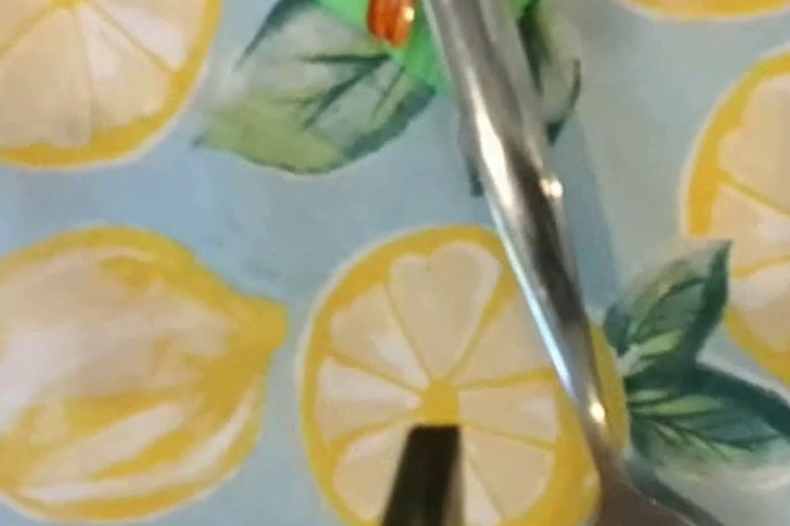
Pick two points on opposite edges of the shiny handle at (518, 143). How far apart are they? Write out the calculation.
Actual size ~ 1.7 cm
Edges: (468, 158), (545, 136)
Apparent size = sqrt((545 - 468)**2 + (158 - 136)**2) = 80 px
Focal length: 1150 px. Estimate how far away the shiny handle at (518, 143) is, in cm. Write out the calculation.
Distance = focal length * actual size / apparent size = 1150 * 1.7 / 80 = 24.4 cm
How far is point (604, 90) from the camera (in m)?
0.24
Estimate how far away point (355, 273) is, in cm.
25.1
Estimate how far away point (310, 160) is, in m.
0.24
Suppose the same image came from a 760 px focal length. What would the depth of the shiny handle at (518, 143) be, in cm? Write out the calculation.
Distance = focal length * actual size / apparent size = 760 * 1.7 / 80 = 16.1 cm
